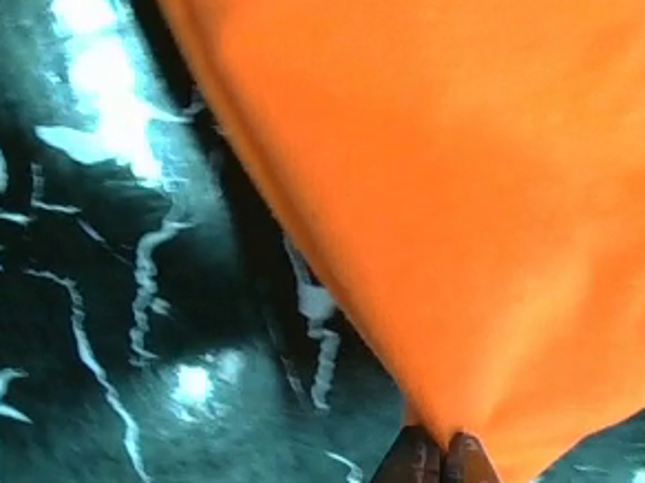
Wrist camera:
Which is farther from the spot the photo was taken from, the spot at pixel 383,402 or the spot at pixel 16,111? The more distant is the spot at pixel 383,402.
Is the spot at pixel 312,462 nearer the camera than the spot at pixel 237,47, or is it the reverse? The nearer one is the spot at pixel 237,47.
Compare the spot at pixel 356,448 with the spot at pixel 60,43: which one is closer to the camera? The spot at pixel 60,43 is the nearer one.
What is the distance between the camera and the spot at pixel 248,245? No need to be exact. I'd say 16 centimetres.
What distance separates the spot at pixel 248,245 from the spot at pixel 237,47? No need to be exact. My estimate is 4 centimetres.
